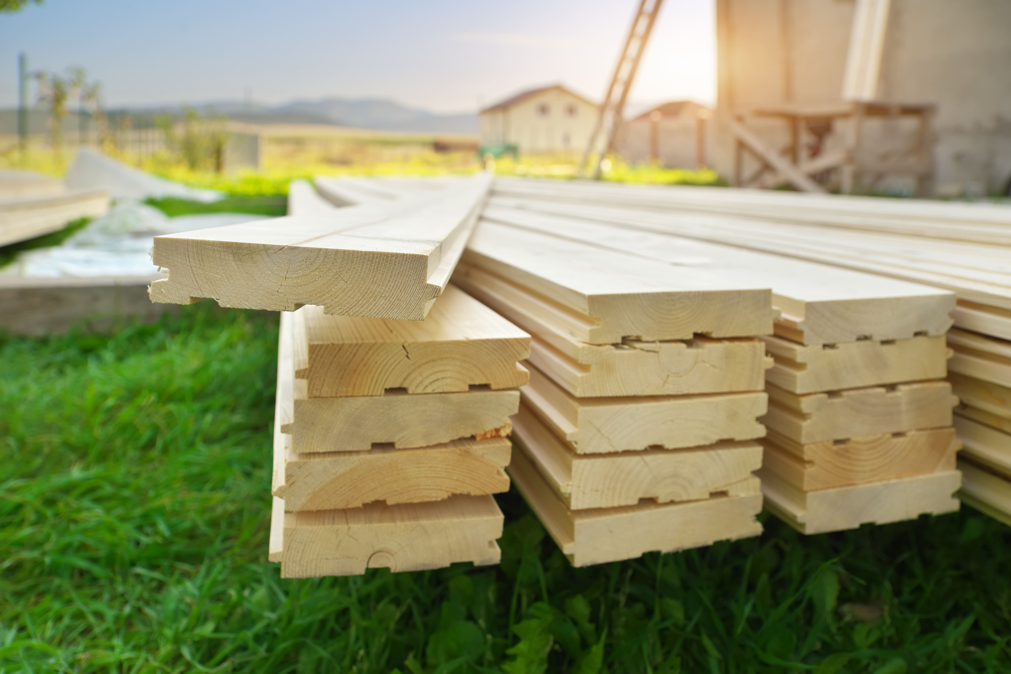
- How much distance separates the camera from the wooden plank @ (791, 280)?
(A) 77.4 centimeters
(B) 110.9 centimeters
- A
